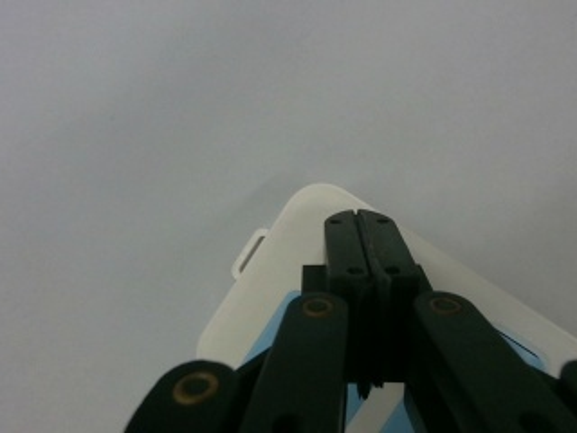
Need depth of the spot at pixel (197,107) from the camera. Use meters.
0.156 meters
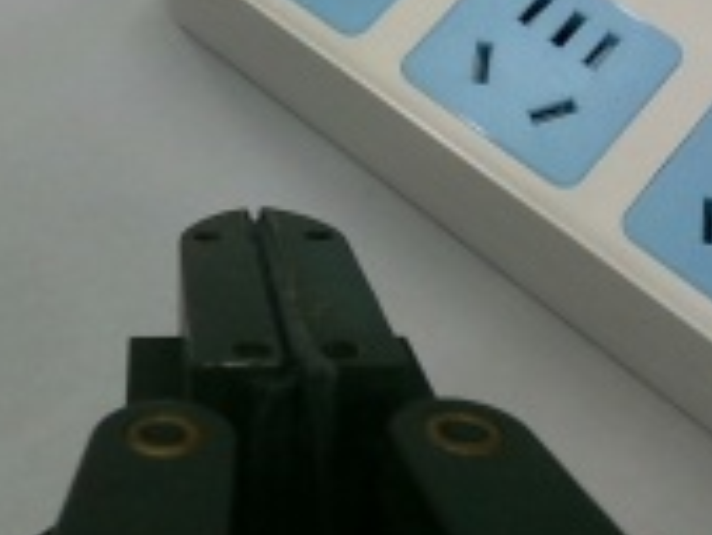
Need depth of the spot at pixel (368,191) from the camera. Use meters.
0.179 meters
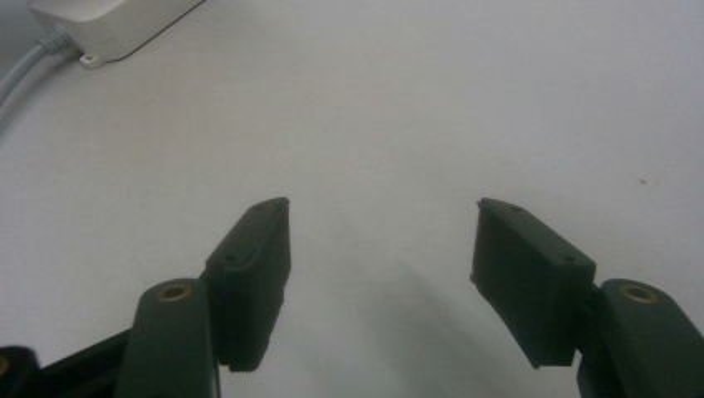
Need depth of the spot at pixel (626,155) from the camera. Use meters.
0.168 meters
